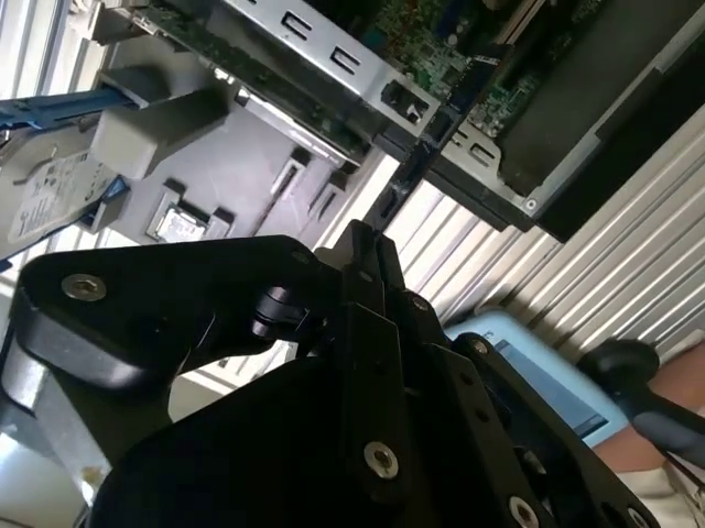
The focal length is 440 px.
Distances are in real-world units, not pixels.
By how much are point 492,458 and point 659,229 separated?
1.323 feet

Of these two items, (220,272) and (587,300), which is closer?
(220,272)

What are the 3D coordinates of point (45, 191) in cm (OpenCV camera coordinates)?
(-19.1, -4.5, 26.8)

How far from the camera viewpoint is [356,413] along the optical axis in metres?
0.068

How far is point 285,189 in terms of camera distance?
13.60 inches

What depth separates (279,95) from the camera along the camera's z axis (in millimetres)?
277

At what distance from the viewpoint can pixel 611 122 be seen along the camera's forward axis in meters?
0.183

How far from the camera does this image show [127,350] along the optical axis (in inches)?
2.64

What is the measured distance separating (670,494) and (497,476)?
0.814 m

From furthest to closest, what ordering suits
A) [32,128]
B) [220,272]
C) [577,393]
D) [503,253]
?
[577,393]
[503,253]
[32,128]
[220,272]

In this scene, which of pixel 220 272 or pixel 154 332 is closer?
pixel 154 332

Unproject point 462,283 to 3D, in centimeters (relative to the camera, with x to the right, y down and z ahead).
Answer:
(10.4, 1.9, 41.2)

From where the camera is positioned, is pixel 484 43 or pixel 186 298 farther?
pixel 484 43

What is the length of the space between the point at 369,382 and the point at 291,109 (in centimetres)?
23.4

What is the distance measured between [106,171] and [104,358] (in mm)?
314

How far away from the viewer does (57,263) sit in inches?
2.92

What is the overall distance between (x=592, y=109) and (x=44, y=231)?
13.56 inches

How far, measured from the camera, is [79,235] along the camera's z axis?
40.5 cm

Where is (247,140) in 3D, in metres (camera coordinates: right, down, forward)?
(-0.084, -0.099, 0.349)

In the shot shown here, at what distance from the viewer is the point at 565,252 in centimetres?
39.2

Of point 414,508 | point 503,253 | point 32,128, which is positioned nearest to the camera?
point 414,508

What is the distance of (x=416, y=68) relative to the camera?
0.315m

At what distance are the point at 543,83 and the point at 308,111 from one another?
0.564ft
